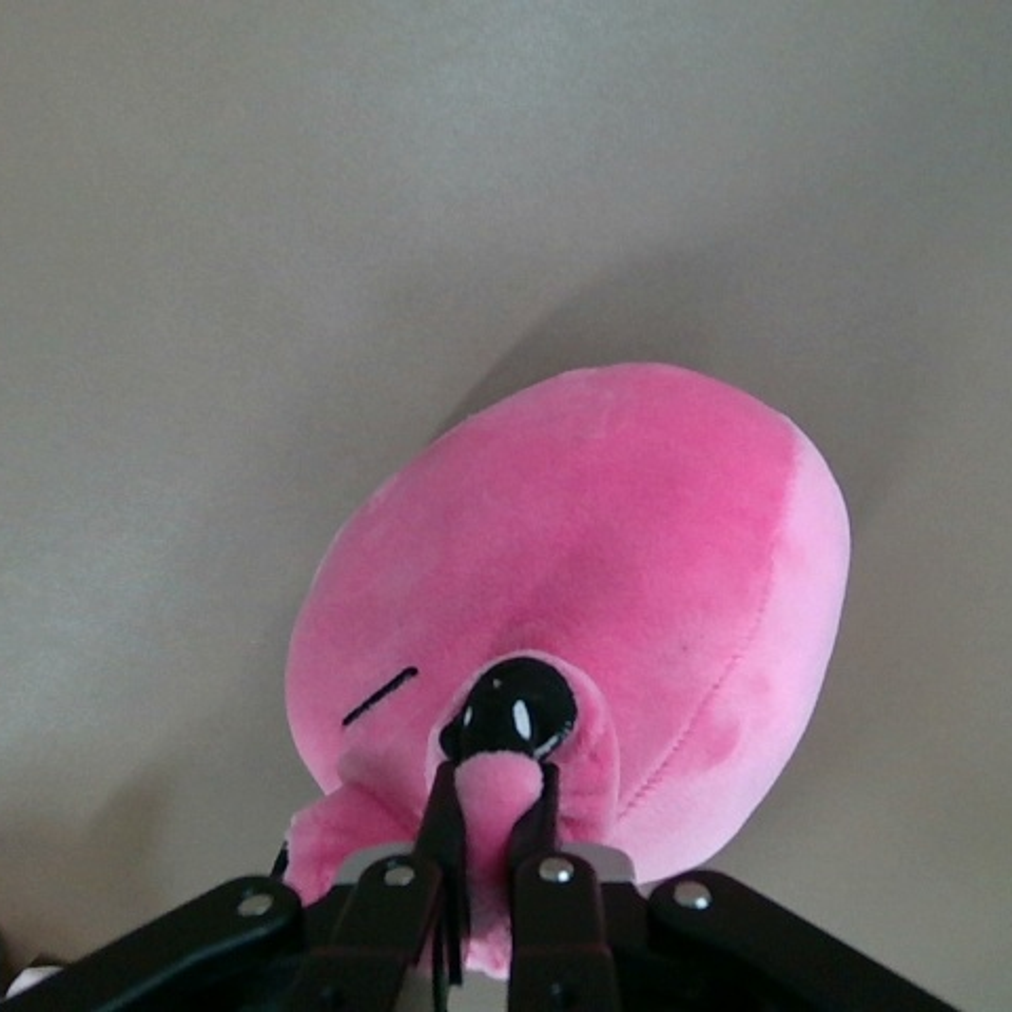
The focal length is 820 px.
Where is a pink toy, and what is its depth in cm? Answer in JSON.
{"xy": [627, 528], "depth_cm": 18.3}
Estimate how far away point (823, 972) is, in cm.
9.4
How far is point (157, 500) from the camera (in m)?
0.323
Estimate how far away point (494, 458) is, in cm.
20.6
